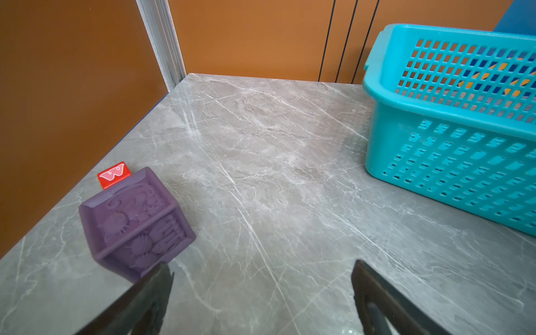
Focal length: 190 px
Q1. how far the purple cube from gripper fingers
Measure in mm. A rough figure will do. Answer in JSON.
A1. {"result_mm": 97}

Q2. Fingertips to the teal basket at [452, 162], what's the distance? Measure in mm. A rough figure will do. Answer in JSON.
A2. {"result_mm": 181}

